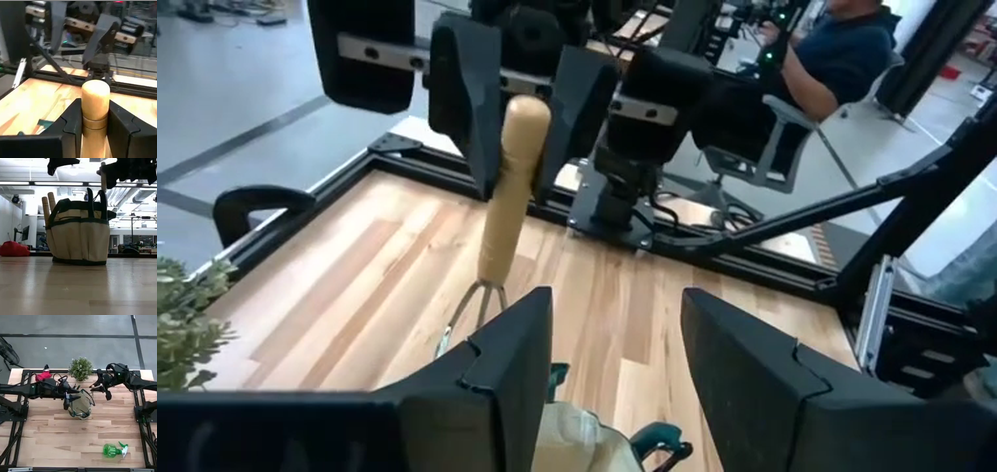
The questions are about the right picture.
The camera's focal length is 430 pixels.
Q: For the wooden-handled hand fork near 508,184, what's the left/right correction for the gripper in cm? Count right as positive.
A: -3.9
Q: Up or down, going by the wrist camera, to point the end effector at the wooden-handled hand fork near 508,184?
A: up
